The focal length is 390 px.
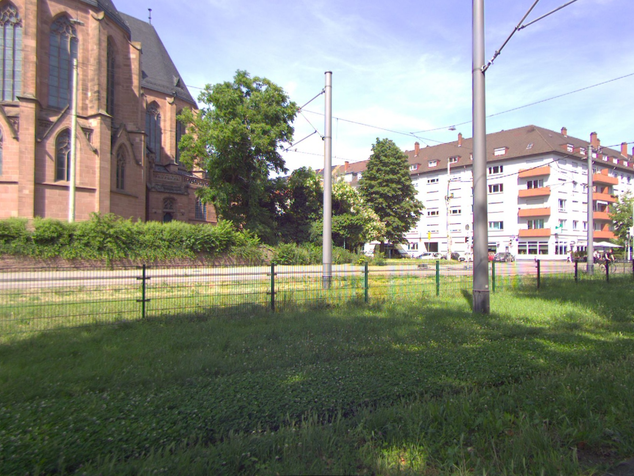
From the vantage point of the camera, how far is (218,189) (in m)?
34.8

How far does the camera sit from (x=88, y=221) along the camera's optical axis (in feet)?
83.7

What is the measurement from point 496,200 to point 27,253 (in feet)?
197

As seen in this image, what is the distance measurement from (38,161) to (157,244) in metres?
10.9

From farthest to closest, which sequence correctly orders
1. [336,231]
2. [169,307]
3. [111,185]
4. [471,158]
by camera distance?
[336,231] > [111,185] > [169,307] > [471,158]

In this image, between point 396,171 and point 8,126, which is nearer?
point 8,126

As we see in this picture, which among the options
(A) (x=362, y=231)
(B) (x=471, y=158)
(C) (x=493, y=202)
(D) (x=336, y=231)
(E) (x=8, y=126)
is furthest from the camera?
(C) (x=493, y=202)

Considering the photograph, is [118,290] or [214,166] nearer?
[118,290]

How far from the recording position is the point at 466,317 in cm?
746

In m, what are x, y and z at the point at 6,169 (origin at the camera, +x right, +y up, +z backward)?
(-22.12, 4.71, -28.14)

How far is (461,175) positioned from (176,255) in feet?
172

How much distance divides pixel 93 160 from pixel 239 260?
1388cm

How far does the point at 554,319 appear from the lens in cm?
731

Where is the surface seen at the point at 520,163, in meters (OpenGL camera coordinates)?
(31.04, 10.91, -59.15)

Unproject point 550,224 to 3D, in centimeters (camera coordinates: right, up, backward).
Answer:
(3376, 184, -5611)

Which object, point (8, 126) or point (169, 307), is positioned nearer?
point (169, 307)

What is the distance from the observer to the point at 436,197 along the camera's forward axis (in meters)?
69.4

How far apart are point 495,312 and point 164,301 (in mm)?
7867

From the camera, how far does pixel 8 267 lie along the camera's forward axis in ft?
76.5

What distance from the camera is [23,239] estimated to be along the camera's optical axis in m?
23.8

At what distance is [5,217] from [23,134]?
7.82 meters

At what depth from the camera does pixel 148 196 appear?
1727 inches

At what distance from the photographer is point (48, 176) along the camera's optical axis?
29.2m
